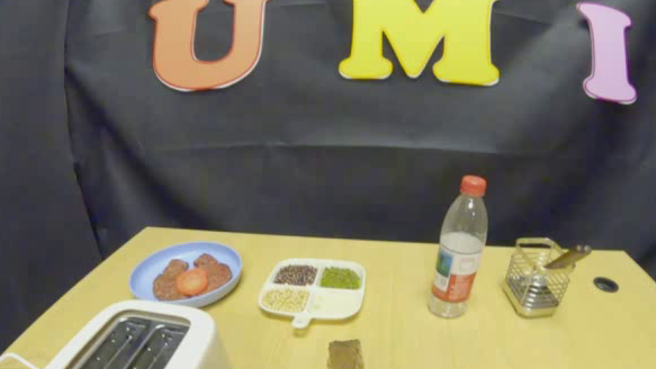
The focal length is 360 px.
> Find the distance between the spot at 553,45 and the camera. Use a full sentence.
Measured from the camera, the spot at 553,45 is 67.5 centimeters away.
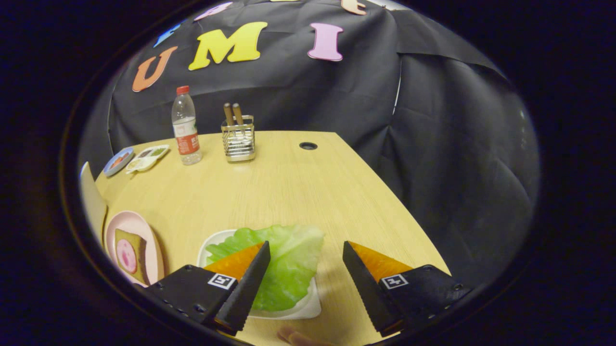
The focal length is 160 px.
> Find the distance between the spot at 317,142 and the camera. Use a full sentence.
Measured from the camera, the spot at 317,142 is 54.2 centimeters away.
